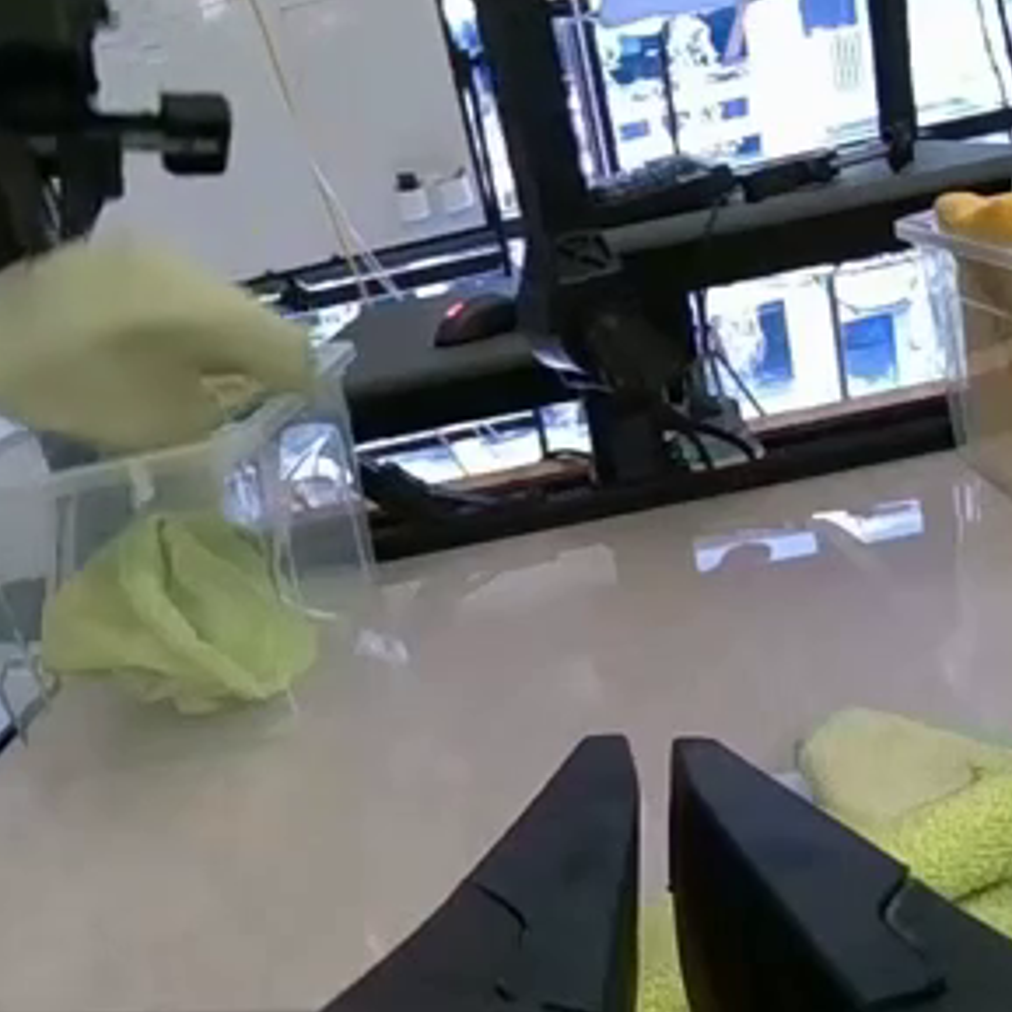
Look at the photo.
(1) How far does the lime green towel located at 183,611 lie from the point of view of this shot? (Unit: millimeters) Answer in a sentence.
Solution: Seen from the camera, the lime green towel located at 183,611 lies at a depth of 532 mm.
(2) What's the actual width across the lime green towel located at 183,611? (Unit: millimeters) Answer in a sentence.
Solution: Width-wise, the lime green towel located at 183,611 comes in at 124 mm.
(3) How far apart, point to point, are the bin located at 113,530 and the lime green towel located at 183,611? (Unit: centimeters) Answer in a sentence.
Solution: Between the bin located at 113,530 and the lime green towel located at 183,611, the distance is 4.8 cm.
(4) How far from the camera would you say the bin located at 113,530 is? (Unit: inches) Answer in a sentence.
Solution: From where the picture was taken, the bin located at 113,530 is about 20.5 in away.
